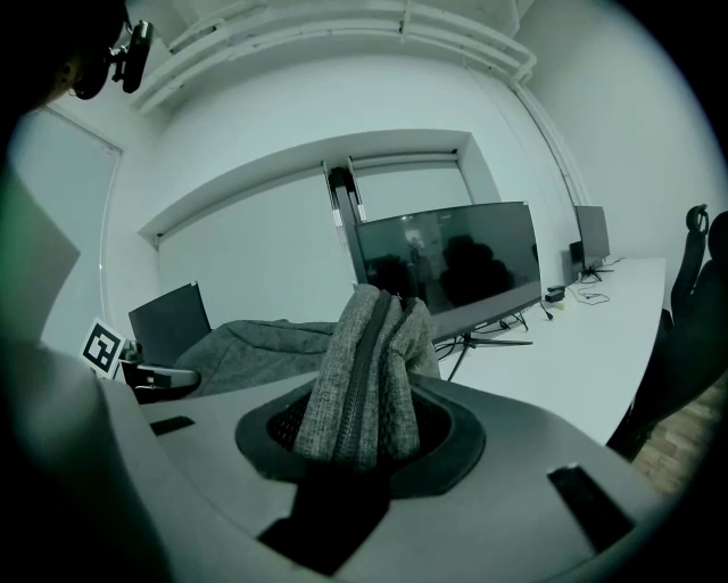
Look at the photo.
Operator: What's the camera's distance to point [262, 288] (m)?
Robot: The distance between the lens and point [262, 288] is 0.785m.
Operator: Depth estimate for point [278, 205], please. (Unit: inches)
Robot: Measured from the camera, point [278, 205] is 30.7in away.
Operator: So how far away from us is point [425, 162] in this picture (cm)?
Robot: Relative to the camera, point [425, 162] sits at a depth of 86.5cm.
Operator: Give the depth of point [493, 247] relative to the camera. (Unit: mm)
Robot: From the lens, point [493, 247] is about 431mm away.
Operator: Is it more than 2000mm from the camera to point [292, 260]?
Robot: no
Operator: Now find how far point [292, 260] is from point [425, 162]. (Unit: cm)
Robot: The distance separating point [425, 162] and point [292, 260] is roughly 95.4cm.
